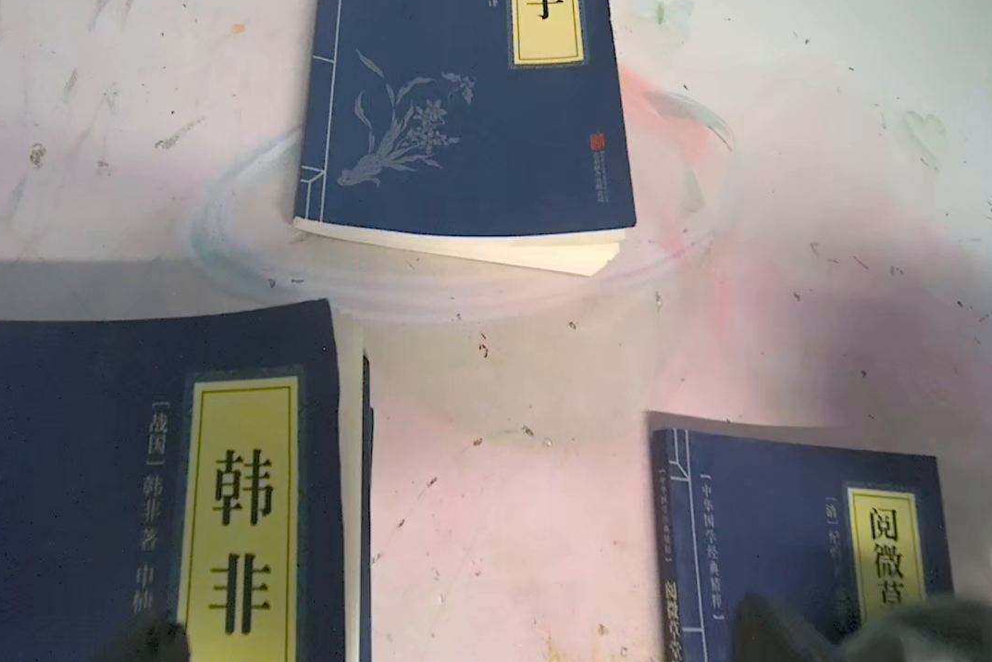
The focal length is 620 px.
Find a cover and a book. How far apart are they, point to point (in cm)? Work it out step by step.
Cover: pixel (813, 528), depth ≈ 25.7 cm
Book: pixel (462, 154), depth ≈ 25.1 cm
Difference in the image plane ≈ 20.4 cm
Depth difference = 25.7 − 25.1 = 0.6 cm
Distance = √(difference in the image plane² + depth difference²) = √(20.4² + 0.6²) = 20.4 cm
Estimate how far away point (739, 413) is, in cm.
27.2
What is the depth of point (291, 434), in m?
0.147
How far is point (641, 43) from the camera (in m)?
0.332
